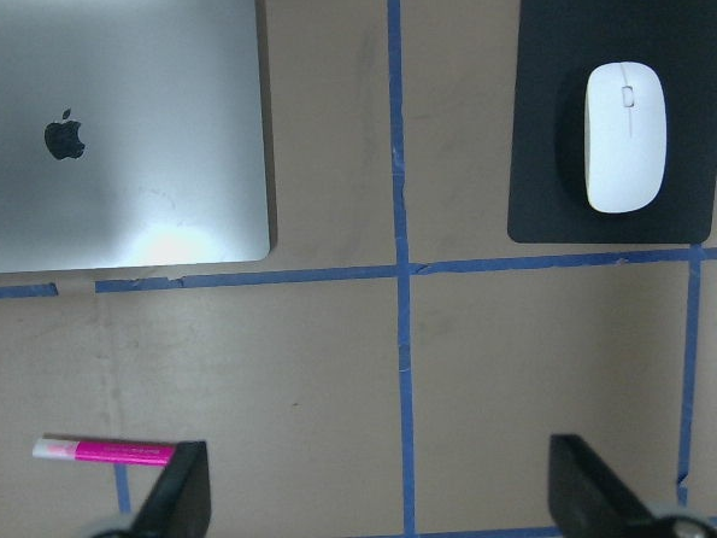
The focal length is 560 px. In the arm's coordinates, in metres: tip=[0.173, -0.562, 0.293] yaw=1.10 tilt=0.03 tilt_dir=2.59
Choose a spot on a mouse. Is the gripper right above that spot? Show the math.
Mouse: pixel (624, 130)
Where the gripper would land: (348, 289)
Error right in the picture ≈ 0.204 m
Error up in the picture ≈ 0.120 m
Picture right, in the arm's axes = (cos(yaw), sin(yaw)) = (cos(1.10), sin(1.10)) = (0.454, 0.891)
Picture up, in the arm's axes = (-sin(yaw), cos(yaw)) = (-0.891, 0.454)
Move = error right × picture right + error up × picture up = 0.204 × (0.454, 0.891) + 0.120 × (-0.891, 0.454) = (-0.014, 0.236) m
Goal = tip + move = (0.173, -0.562) + (-0.014, 0.236) = (0.159, -0.326) m
Length of the move = √((-0.014)² + 0.236²) = 0.236 m
Lined up (within 0.02 m)? 0.236 ≥ 0.02, so no
